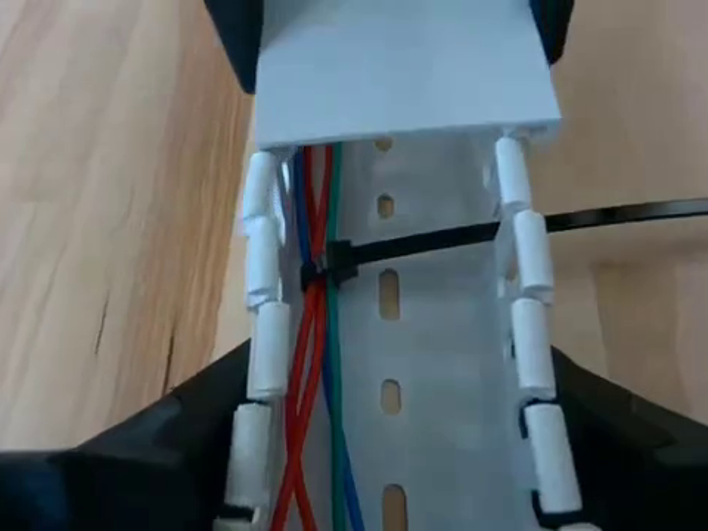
For a straight-on approach to the black ziptie seen at (455, 235), shift the end effector 18 mm to the right and 23 mm up.
The along-axis distance from the fingertips to the pale grey slotted duct seen at (434, 339) works out to 7 mm.
The left/right gap between the gripper fingers and the pale grey slotted duct seen at (434, 339) measures 12 mm to the right.
Relative to the camera, the black ziptie seen at (455, 235) sits at a depth of 119 mm.
